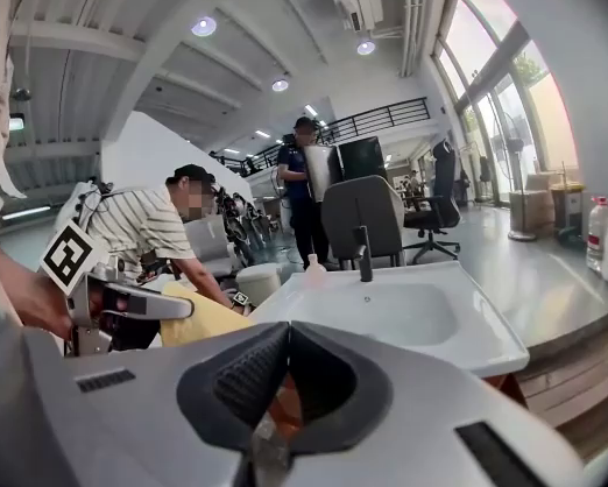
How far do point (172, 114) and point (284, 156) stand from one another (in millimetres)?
6509

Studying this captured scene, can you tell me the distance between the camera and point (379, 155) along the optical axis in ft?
4.334

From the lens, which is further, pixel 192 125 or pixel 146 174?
pixel 192 125

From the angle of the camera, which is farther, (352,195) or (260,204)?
(260,204)

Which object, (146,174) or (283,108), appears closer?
(146,174)

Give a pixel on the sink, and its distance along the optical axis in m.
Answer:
[403, 313], 0.448 m

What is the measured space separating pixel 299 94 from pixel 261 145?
2.301 meters

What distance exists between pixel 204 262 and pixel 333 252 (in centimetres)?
122.1

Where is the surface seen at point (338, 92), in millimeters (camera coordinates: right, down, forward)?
(1244, -5010, 4703)

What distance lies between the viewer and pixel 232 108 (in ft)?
17.253

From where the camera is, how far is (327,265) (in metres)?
1.944

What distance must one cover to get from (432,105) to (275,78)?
5.209 meters

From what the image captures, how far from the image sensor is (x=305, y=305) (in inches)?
21.05

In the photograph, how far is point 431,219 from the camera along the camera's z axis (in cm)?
146.0

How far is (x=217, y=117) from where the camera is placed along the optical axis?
17.711 feet

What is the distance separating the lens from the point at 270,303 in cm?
53.8

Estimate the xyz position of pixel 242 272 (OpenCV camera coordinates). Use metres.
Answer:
(-0.422, 0.201, 1.164)

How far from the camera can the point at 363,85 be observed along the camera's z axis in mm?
4403
